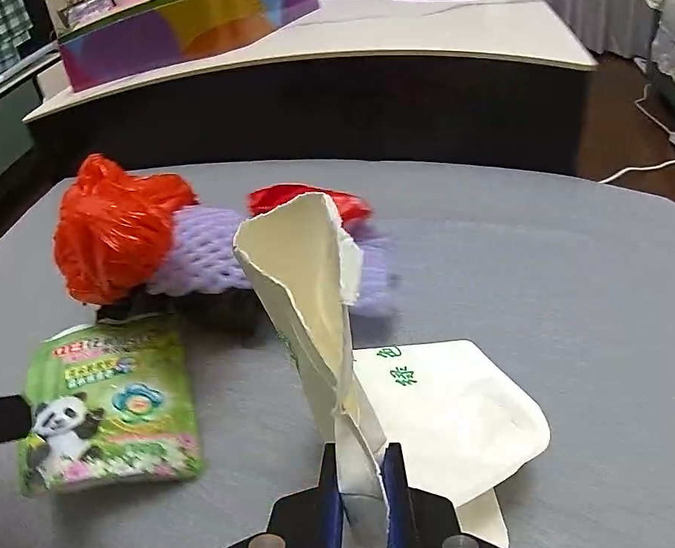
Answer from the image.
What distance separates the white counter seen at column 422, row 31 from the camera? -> I'd estimate 35.8 cm.
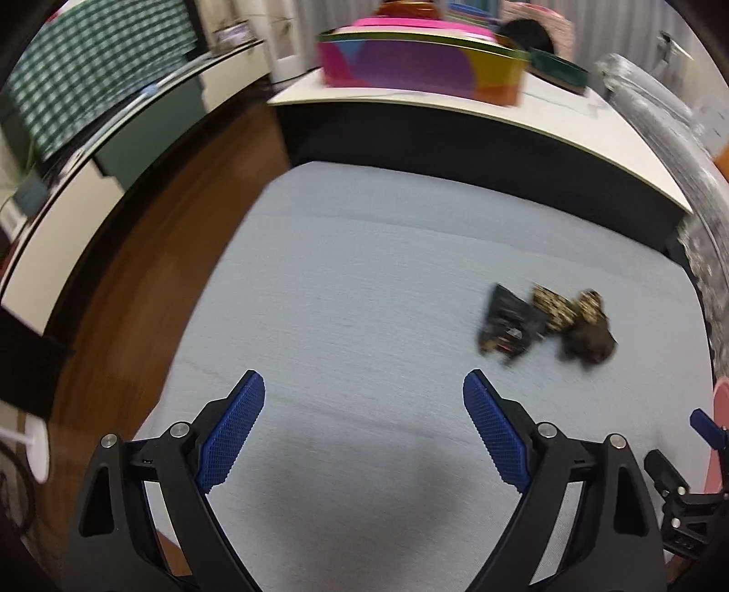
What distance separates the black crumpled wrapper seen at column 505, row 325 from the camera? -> I'd estimate 19.8 cm.
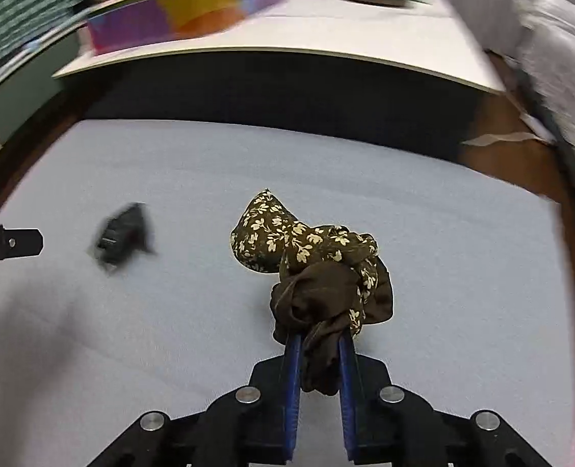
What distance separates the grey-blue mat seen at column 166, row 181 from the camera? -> I'd estimate 30.0 cm.
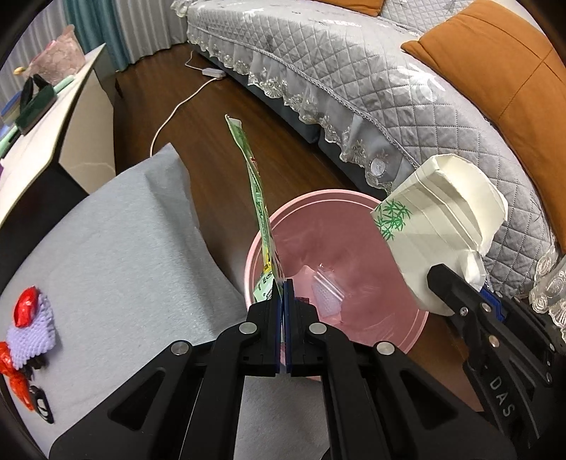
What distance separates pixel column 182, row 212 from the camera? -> I'd estimate 28.0 cm.
